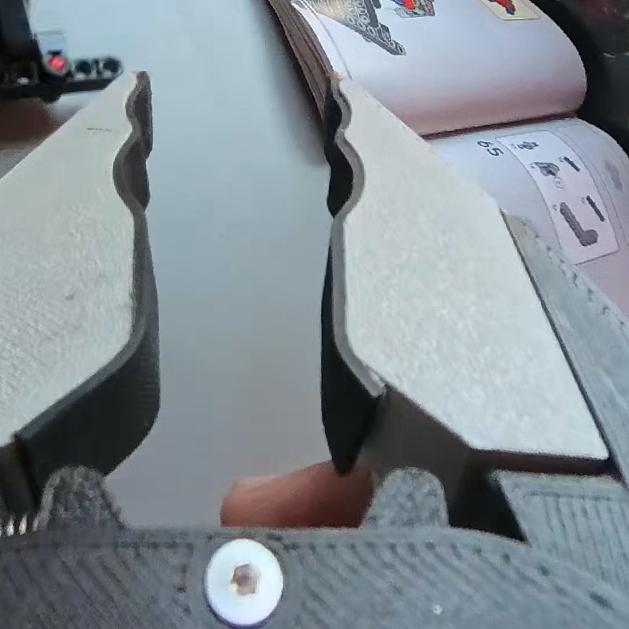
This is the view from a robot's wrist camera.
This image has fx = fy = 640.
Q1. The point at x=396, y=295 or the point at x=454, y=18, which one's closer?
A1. The point at x=396, y=295 is nearer.

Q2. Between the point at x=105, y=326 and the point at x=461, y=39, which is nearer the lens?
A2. Pretty sure it's the point at x=105, y=326.

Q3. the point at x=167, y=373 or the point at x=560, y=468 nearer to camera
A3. Looks like the point at x=560, y=468.

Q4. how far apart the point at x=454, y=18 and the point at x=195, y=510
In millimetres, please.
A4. roughly 197 mm

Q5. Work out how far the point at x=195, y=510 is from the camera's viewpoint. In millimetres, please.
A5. Close to 165 mm.

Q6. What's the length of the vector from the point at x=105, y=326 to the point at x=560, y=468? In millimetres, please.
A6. Close to 50 mm.

